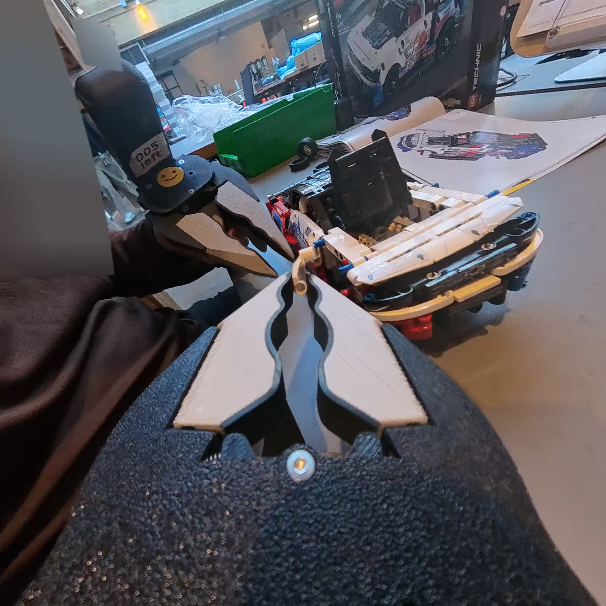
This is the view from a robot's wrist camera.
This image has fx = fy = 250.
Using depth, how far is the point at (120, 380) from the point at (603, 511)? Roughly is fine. Somewhere around 0.30 m.
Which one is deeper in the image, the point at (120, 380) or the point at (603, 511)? The point at (120, 380), it's more distant.
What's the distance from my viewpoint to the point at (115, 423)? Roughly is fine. Roughly 0.20 m.
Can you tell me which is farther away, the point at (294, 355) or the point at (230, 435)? My answer is the point at (294, 355).
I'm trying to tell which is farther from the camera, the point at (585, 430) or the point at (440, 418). Farther: the point at (585, 430)
